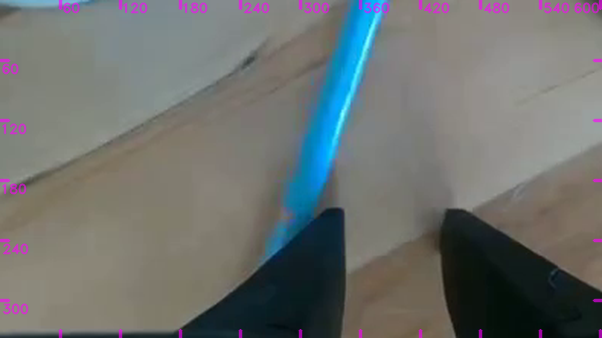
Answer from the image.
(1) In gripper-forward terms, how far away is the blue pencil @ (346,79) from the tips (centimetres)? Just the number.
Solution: 1.4
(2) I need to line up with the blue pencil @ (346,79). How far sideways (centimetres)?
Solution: left 1.1
